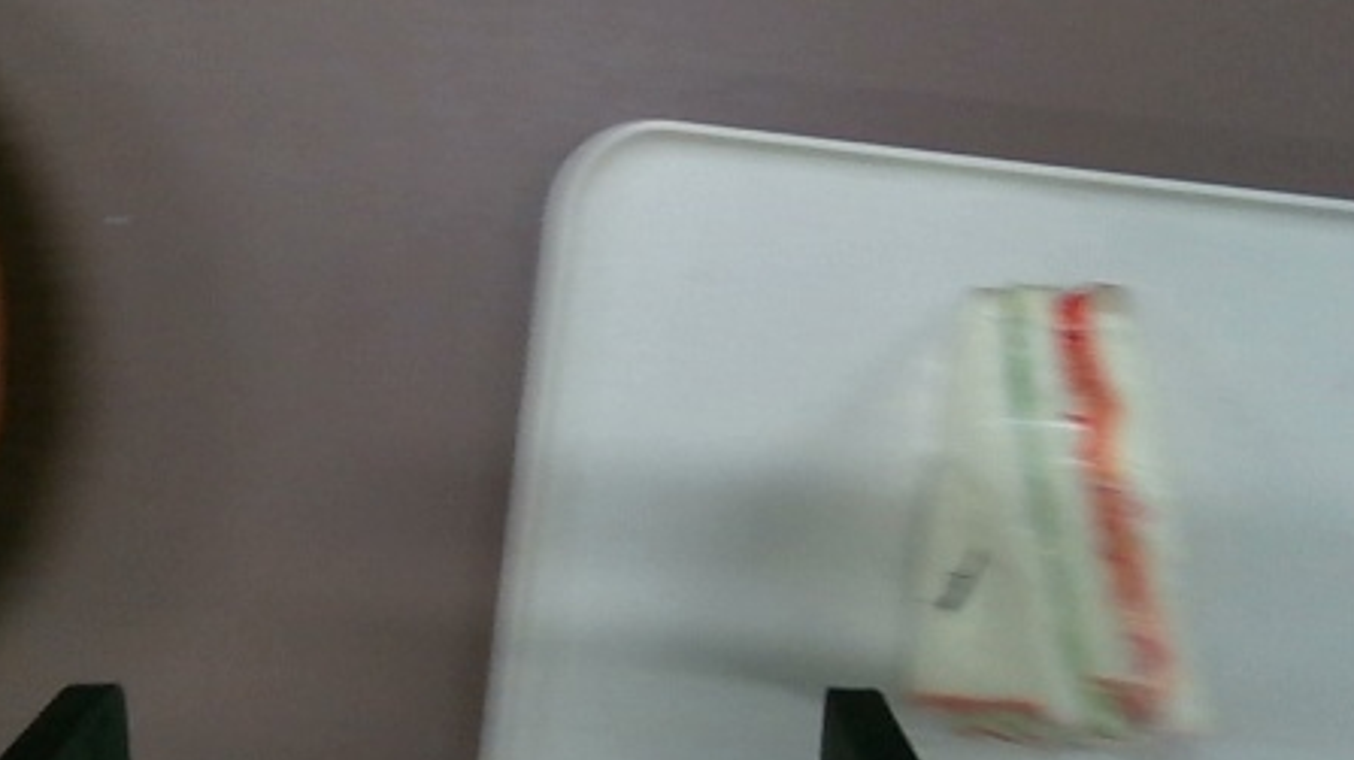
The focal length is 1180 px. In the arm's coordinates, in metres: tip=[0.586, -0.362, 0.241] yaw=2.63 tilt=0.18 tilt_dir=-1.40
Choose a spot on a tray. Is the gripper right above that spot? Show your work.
Tray: at (749, 295)
Spot straight below the gripper: (613, 467)
Offset right in the image ≈ 0.046 m
Offset up in the image ≈ 0.058 m
Image right, in the arm's axes = (cos(yaw), sin(yaw)) = (cos(2.63), sin(2.63)) = (-0.872, 0.490)
Image up, in the arm's axes = (-sin(yaw), cos(yaw)) = (-0.490, -0.872)
Move = offset right × image right + offset up × image up = 0.046 × (-0.872, 0.490) + 0.058 × (-0.490, -0.872) = (-0.069, -0.028) m
Goal = tip + move = (0.586, -0.362) + (-0.069, -0.028) = (0.517, -0.390) m
Length of the move = √((-0.069)² + (-0.028)²) = 0.074 m
Lined up (within 0.02 m)? 0.074 ≥ 0.02, so no
